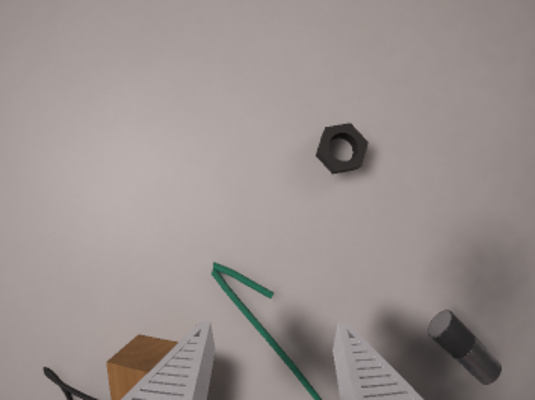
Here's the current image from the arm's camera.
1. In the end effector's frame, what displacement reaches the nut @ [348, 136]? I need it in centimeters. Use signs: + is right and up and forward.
4.2, 7.1, 8.1
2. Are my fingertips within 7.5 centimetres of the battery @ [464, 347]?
no
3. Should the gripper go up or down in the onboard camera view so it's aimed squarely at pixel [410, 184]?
up
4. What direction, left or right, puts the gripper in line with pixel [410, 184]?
right
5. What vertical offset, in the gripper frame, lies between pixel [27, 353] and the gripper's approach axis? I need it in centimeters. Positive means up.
-8.2
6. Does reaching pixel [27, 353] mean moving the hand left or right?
left
